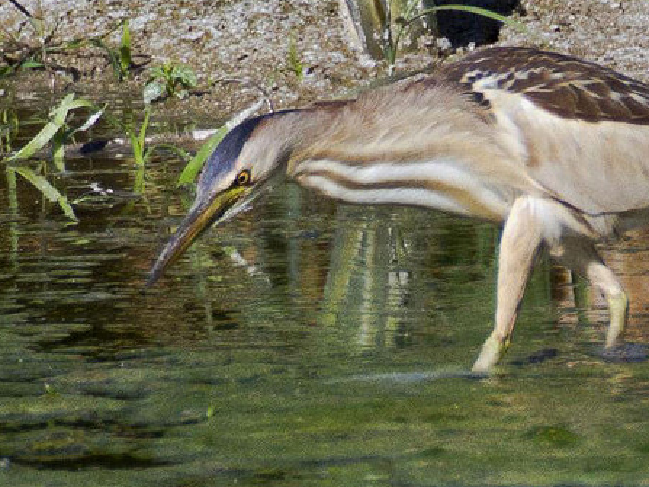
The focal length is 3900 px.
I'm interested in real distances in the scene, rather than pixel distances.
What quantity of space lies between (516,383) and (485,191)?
3.61 ft

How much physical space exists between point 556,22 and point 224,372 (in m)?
5.74

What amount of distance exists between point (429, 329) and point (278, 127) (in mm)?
611

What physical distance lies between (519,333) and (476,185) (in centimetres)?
38

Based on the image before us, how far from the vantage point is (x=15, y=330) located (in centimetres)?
726

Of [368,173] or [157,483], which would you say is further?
[368,173]

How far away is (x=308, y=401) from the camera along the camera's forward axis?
20.6ft

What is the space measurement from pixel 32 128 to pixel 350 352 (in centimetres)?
443

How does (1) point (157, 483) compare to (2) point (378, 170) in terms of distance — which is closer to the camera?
(1) point (157, 483)

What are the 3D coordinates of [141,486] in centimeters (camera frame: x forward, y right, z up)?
(552, -26, -34)

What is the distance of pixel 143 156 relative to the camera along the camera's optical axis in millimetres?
10246

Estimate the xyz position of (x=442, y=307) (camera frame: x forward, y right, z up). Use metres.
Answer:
(7.64, 0.23, -0.12)

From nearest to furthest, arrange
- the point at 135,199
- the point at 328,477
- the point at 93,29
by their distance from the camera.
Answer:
the point at 328,477 → the point at 135,199 → the point at 93,29

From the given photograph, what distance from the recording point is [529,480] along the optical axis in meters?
5.51

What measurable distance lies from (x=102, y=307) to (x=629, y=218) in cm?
108

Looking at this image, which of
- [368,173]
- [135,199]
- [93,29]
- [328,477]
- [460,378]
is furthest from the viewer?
[93,29]

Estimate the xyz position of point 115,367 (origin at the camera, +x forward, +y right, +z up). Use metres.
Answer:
(6.78, -0.36, -0.21)

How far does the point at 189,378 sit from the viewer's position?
6608 mm

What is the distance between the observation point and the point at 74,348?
7.03 metres

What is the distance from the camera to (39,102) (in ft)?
39.2

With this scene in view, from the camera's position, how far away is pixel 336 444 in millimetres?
5871

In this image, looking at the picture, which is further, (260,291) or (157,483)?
(260,291)

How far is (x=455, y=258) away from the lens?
864 cm
